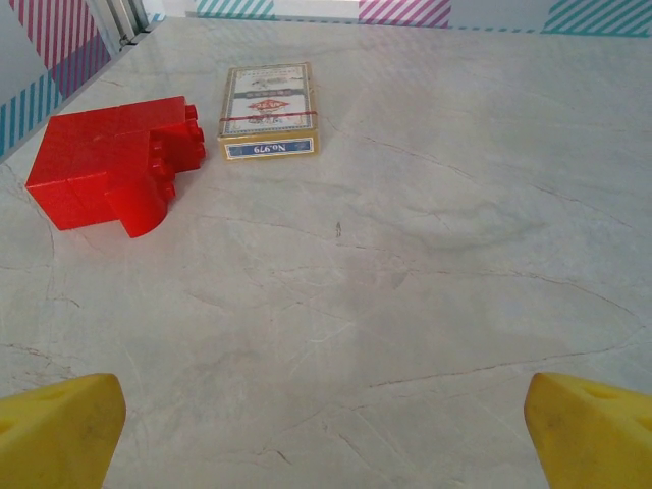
Please find the distance between the red block at <107, 163> and the gripper's fingertips. I need it in centimetres. -> 16.7
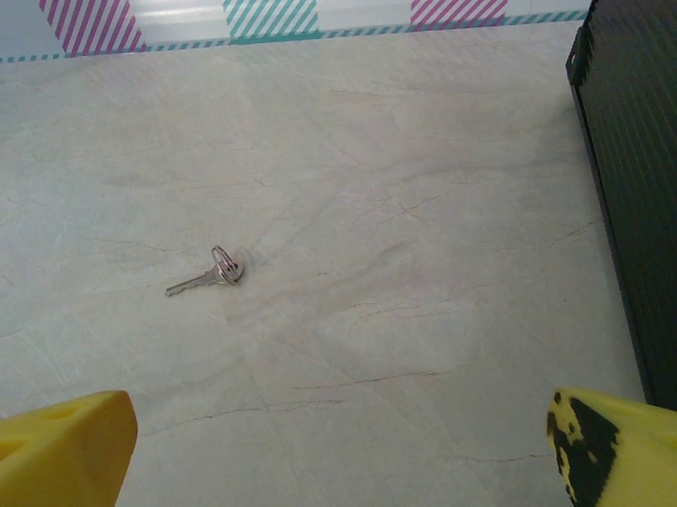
Please find the distance between the key at <226, 271> and the gripper's fingertips. I need it in centimetres. -> 13.1
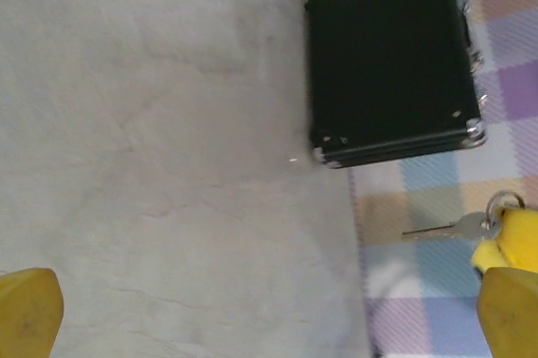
Please find the distance between the key at <472, 227> and the gripper's fingertips. I need it in centimetres. -> 12.9
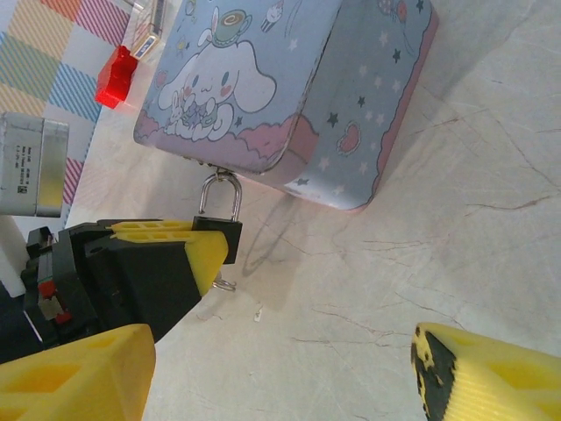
Please find the distance between the padlock at <230, 227> and the gripper's fingertips. I need it in centimetres. -> 13.4
